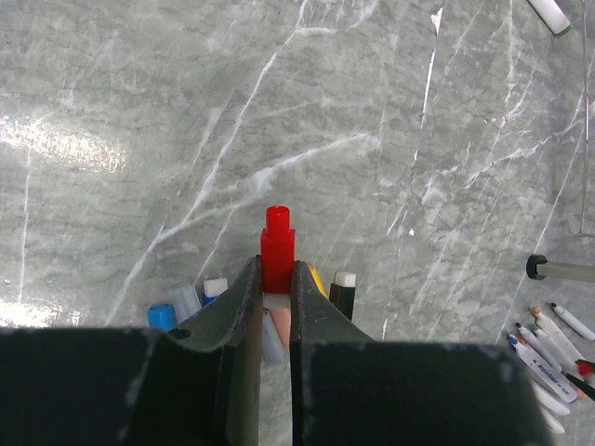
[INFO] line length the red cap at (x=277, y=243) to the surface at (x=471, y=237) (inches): 8.7
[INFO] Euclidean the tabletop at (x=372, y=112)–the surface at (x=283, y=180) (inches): 3.2
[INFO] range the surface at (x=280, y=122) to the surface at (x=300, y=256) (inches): 3.2
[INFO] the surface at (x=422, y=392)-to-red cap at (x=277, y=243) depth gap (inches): 3.9
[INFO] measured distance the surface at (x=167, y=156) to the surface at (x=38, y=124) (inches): 2.2
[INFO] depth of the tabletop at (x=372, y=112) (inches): 9.7
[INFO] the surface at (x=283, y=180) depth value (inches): 8.6
